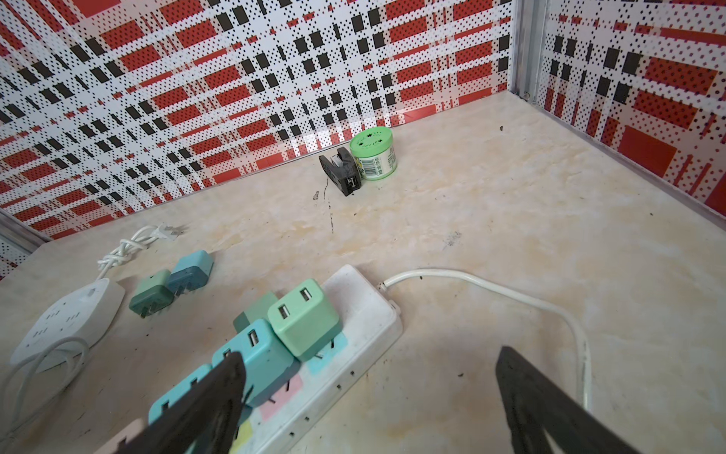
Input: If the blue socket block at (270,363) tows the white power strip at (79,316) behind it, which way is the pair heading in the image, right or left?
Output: right
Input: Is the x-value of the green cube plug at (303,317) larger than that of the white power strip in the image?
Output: yes
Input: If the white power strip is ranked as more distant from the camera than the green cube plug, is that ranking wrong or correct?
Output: correct
